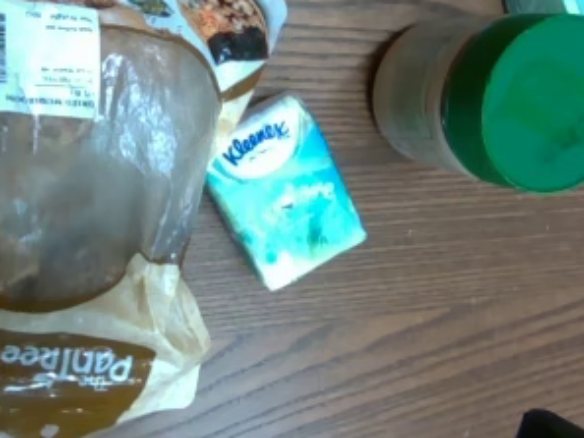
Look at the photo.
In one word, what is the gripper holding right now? Nothing
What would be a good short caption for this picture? Household items on a wood-grain surface
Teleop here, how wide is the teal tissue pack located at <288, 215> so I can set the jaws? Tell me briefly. The physical width of the teal tissue pack located at <288, 215> comes out to 53 millimeters.
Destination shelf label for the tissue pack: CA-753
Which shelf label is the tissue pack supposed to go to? The tissue pack should go to shelf CA-753.
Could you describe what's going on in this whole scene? A few household items sit on a brown wood-grain surface. A clear and brown package lies on the left, a small teal Kleenex tissue pack is in the middle, and a jar with a green lid is at the upper right.
